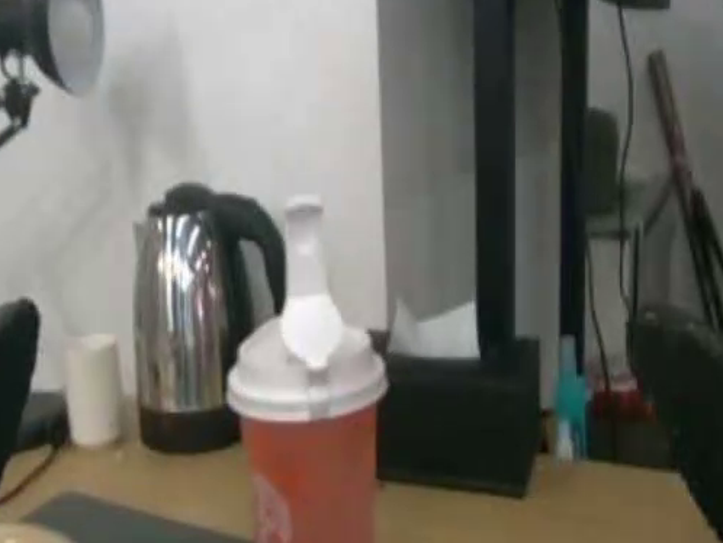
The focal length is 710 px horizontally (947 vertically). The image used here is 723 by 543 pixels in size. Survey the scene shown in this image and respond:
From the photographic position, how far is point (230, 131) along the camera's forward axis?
0.906 metres

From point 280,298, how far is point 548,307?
0.695 meters

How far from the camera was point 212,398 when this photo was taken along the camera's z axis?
0.820 m

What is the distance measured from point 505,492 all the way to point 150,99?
0.606 m

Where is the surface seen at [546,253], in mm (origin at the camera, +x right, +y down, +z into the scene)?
(343, -24, 1384)

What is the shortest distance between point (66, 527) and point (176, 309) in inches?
8.91

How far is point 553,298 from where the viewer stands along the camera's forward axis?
139.9 centimetres

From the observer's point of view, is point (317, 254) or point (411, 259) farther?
point (411, 259)

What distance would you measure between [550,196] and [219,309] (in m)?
0.796

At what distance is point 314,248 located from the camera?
0.366 metres

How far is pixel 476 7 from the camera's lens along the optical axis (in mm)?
862

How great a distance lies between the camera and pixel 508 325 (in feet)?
3.027

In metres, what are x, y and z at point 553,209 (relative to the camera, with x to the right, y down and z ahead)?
(0.362, -0.086, 1.411)

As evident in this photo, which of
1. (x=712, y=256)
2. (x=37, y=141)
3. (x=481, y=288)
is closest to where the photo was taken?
(x=481, y=288)

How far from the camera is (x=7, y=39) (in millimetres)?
775

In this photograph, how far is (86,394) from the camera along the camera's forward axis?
32.34 inches

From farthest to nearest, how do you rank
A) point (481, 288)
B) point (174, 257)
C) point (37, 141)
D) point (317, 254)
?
1. point (37, 141)
2. point (481, 288)
3. point (174, 257)
4. point (317, 254)

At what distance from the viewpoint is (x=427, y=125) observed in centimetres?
90.0

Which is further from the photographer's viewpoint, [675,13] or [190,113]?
[675,13]

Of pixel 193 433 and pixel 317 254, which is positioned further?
pixel 193 433

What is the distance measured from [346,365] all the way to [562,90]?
1.118 m

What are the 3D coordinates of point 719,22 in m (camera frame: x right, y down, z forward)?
(1.230, -0.645, 2.648)

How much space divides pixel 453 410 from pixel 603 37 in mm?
2099
